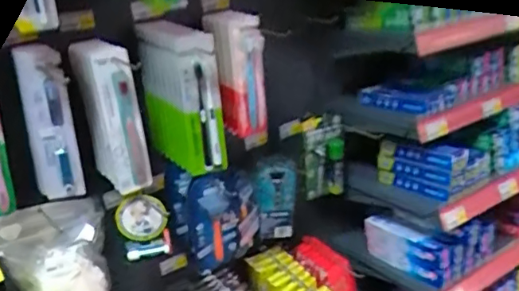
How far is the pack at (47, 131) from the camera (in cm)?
87.9
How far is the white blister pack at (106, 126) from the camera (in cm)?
91.9
